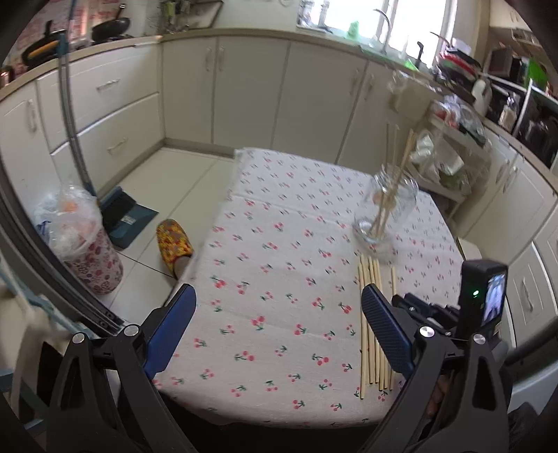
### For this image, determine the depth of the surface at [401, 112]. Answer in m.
It's about 0.750 m away.

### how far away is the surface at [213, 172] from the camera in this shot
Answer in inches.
Its depth is about 44.6 in.

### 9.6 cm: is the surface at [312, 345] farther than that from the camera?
Yes

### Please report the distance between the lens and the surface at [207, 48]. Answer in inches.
30.8 in.

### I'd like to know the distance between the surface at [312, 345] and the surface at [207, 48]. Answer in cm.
~126.5 cm

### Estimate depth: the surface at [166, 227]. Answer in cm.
The surface at [166, 227] sits about 66.1 cm away.

